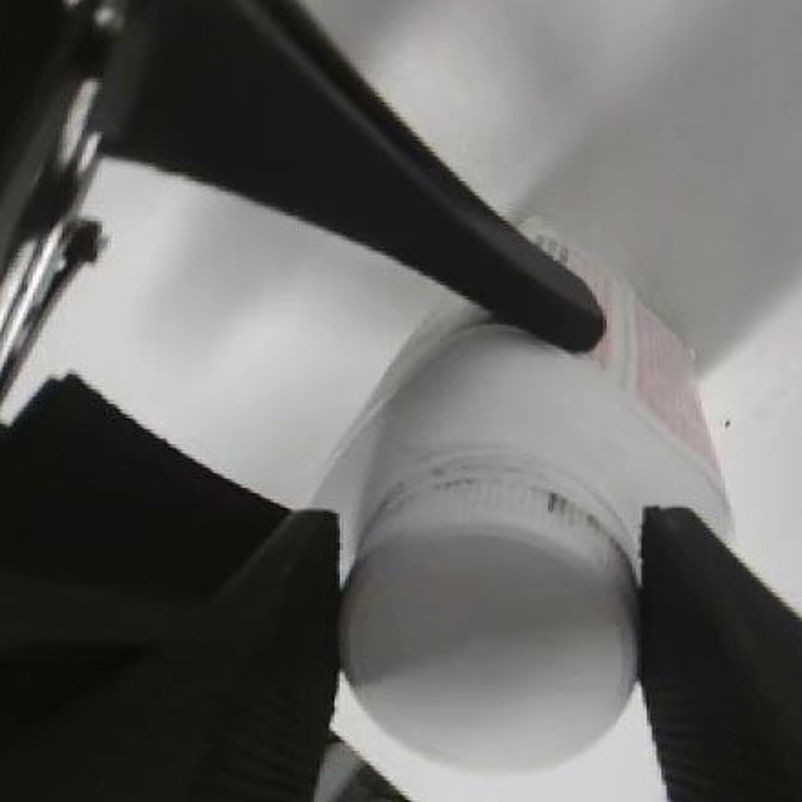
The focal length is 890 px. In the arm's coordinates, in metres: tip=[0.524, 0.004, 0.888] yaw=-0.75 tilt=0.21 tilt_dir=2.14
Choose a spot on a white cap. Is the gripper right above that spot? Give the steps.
White cap: pixel (490, 640)
Spot straight below the gripper: (494, 576)
Gap right in the picture ≈ 0.001 m
Gap up in the picture ≈ 0.000 m
Picture right, in the arm's axes = (cos(yaw), sin(yaw)) = (cos(-0.75), sin(-0.75)) = (0.732, -0.682)
Picture up, in the arm's axes = (-sin(yaw), cos(yaw)) = (0.682, 0.732)
Move = gap right × picture right + gap up × picture up = 0.001 × (0.732, -0.682) + 0.000 × (0.682, 0.732) = (0.001, -0.001) m
Goal = tip + move = (0.524, 0.004) + (0.001, -0.001) = (0.525, 0.003) m
Distance to move = √(0.001² + (-0.001)²) = 0.001 m
Lined up (within 0.02 m)? 0.001 < 0.02, so yes
